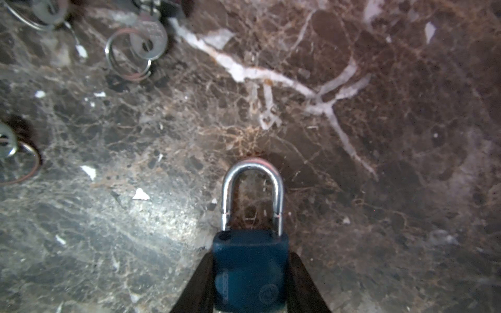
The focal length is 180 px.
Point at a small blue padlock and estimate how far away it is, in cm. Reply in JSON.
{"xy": [251, 252], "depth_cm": 8.1}
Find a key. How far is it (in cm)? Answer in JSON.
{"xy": [148, 25], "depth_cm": 7.7}
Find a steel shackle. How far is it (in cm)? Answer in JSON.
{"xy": [253, 163], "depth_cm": 8.6}
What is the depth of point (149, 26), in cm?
7.7
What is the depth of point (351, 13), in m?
0.084
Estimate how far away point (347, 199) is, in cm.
9.5
